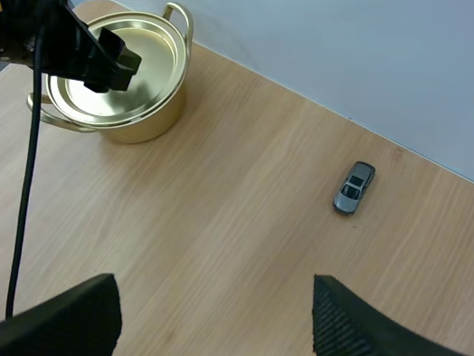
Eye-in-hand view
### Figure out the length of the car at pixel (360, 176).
~6.5 centimetres.

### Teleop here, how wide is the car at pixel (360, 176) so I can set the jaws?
~2.5 centimetres.

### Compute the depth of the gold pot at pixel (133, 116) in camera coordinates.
~38.8 centimetres.

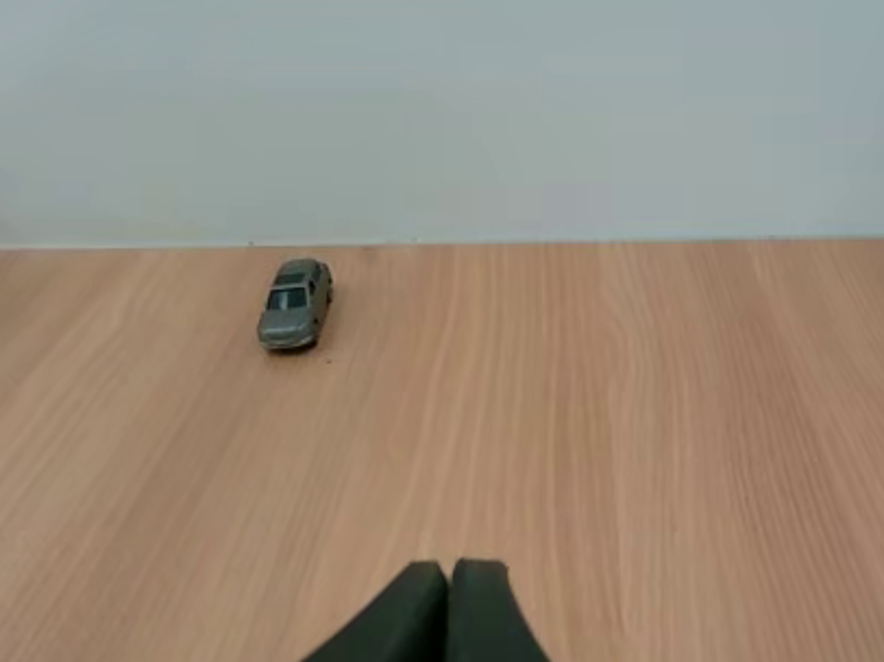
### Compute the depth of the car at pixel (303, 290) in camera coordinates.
~40.8 centimetres.

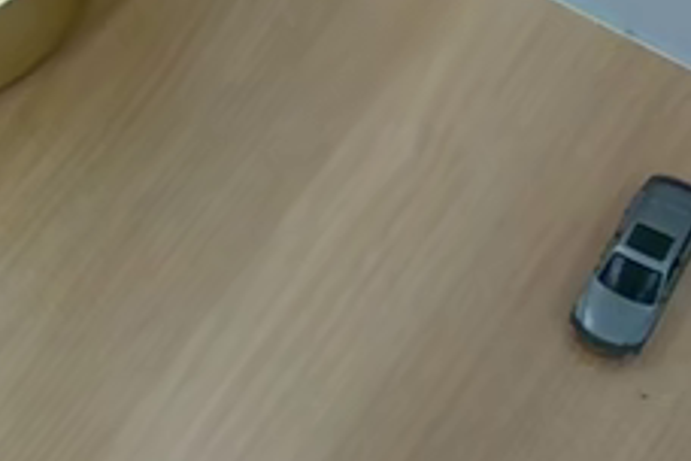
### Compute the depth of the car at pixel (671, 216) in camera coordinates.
~39.2 centimetres.

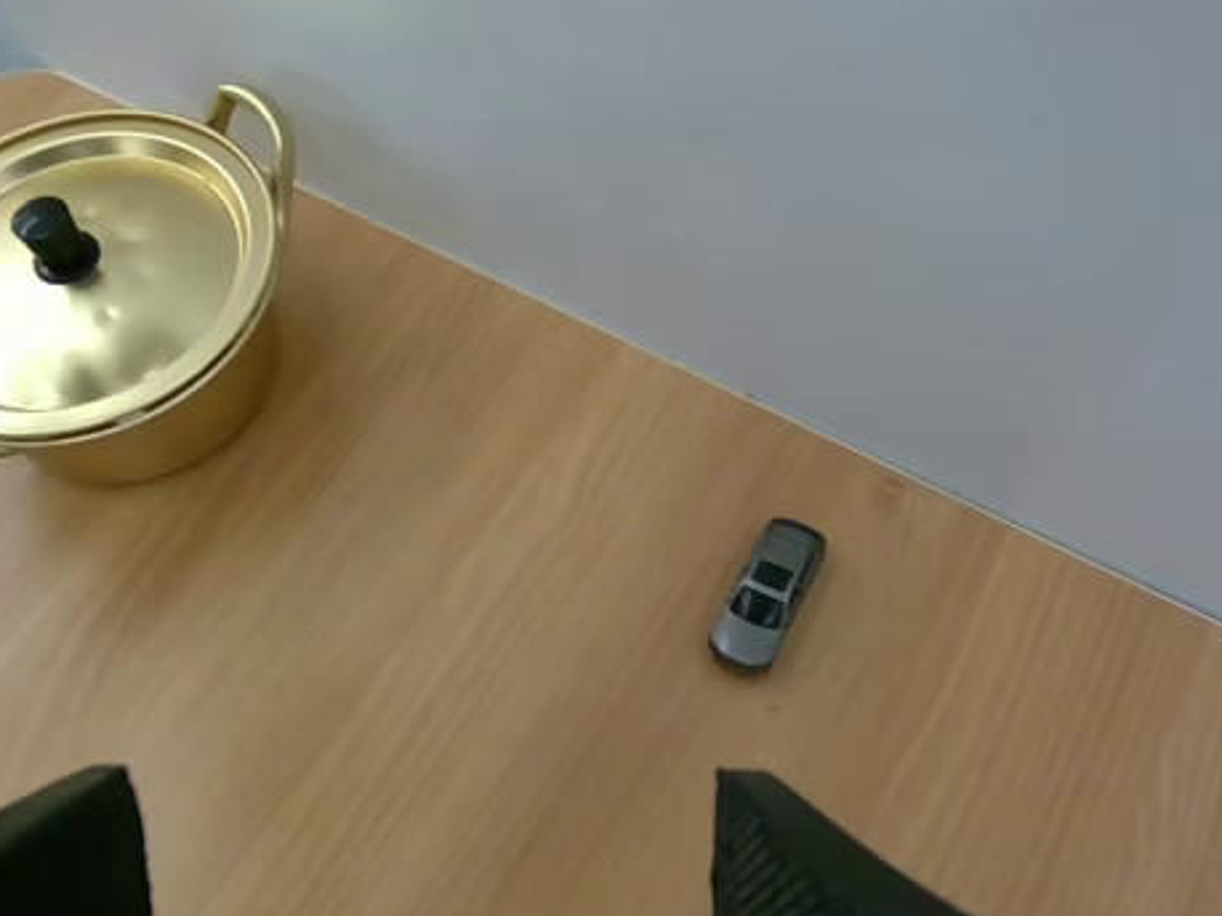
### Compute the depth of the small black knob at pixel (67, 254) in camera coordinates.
~40.5 centimetres.

